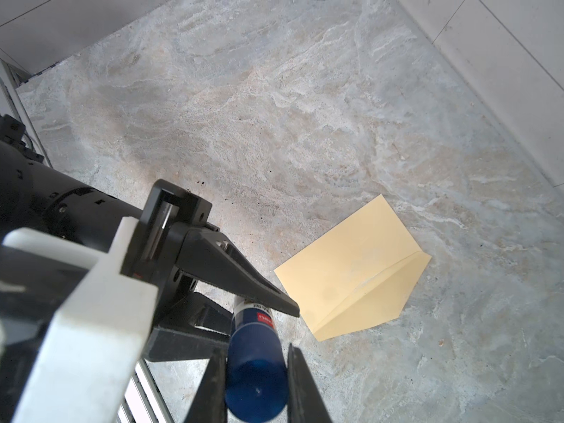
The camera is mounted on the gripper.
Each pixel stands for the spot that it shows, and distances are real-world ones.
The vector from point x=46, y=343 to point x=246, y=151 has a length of 408mm.
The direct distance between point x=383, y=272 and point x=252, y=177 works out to 263mm.
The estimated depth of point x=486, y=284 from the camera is 408mm.
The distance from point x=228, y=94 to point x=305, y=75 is 151mm.
